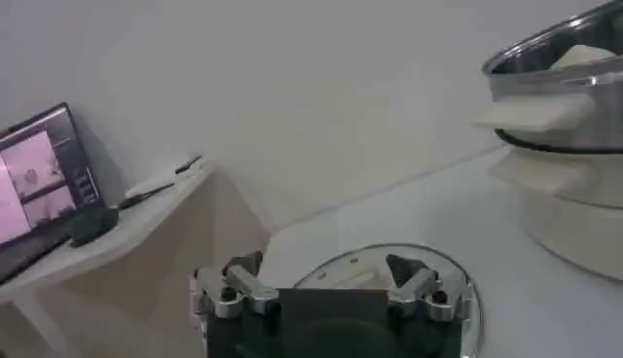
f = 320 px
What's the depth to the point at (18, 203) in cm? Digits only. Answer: 68.4
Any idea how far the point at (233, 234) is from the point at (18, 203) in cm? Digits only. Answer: 45.5
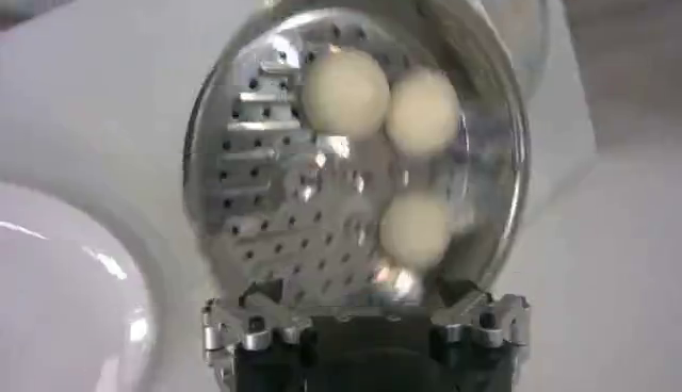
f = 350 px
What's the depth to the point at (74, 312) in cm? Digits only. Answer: 36.1
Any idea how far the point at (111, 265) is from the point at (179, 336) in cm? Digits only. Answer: 11.8
